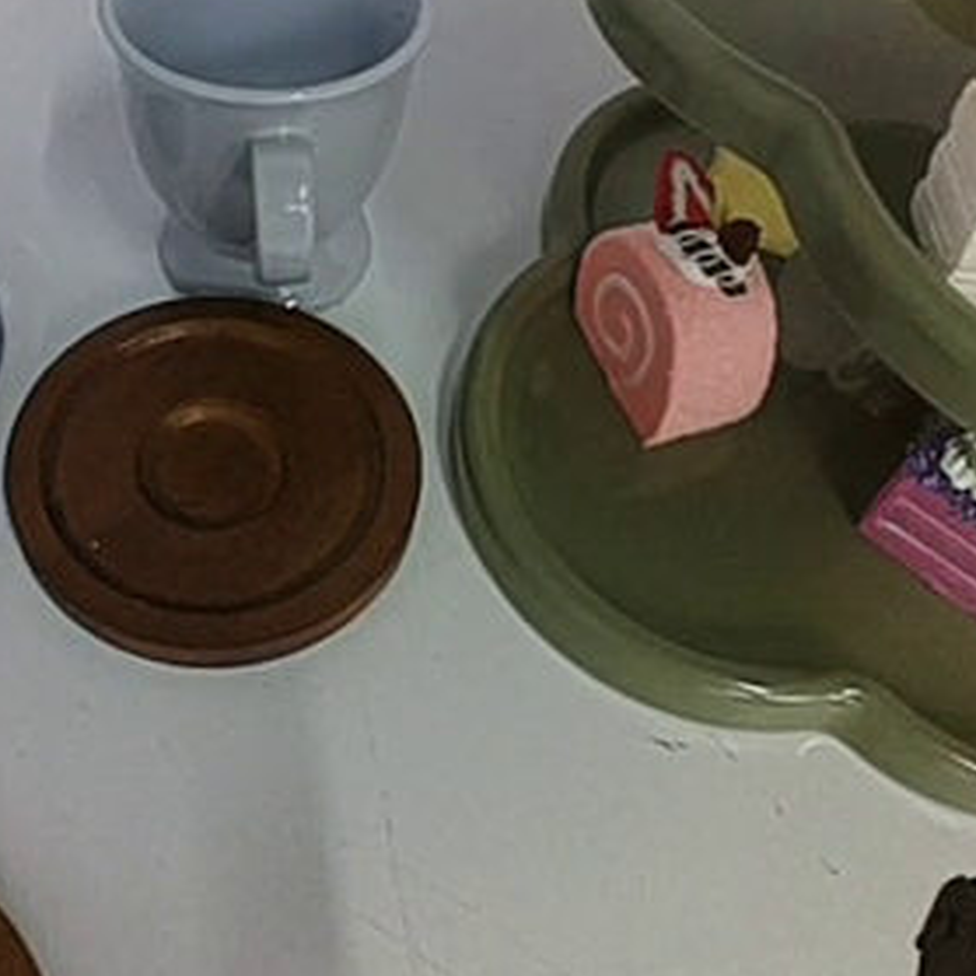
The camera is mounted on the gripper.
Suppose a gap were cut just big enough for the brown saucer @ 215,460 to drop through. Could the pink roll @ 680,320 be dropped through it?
yes
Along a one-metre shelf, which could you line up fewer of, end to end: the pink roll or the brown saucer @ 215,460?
the brown saucer
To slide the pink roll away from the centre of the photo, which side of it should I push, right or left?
left
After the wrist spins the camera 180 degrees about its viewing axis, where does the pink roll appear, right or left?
left
